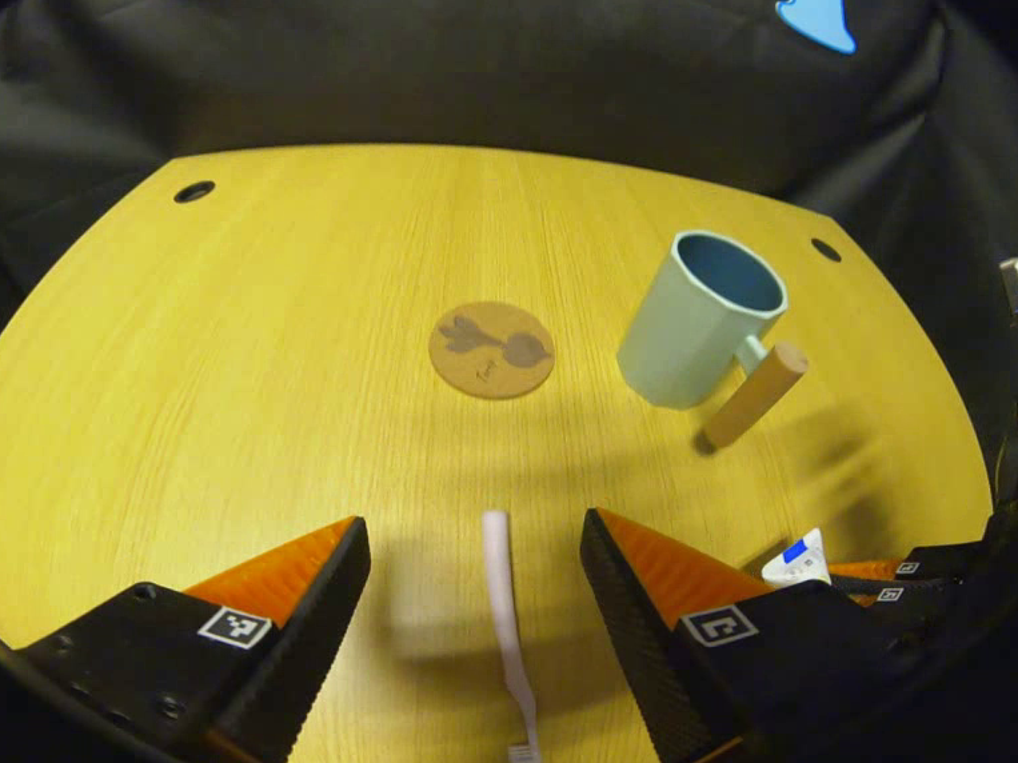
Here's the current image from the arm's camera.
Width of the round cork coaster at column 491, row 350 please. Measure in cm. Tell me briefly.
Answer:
Approximately 8.0 centimetres.
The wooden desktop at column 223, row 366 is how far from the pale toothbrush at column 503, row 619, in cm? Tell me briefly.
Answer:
Somewhere around 23.5 centimetres.
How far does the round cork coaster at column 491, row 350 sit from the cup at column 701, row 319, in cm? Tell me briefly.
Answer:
Roughly 13.1 centimetres in a straight line.
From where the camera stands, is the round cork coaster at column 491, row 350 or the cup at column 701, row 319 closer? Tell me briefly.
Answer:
Closer: the cup
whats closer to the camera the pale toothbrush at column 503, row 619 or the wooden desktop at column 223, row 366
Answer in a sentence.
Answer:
The pale toothbrush is closer.
